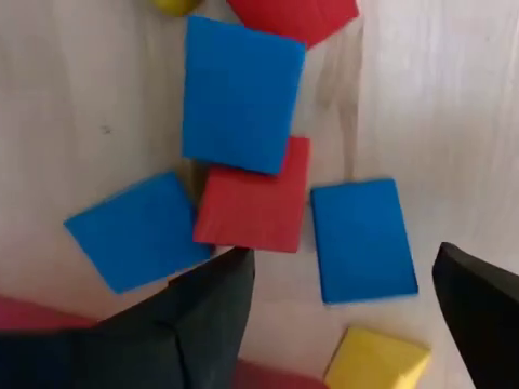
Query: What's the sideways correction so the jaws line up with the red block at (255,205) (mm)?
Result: 27 left
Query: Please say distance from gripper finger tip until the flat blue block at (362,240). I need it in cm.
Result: 0.8
